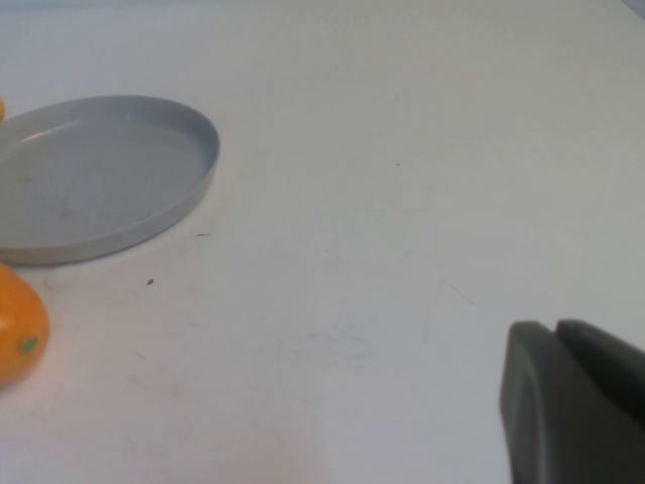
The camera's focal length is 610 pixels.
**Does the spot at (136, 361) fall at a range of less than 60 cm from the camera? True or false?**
True

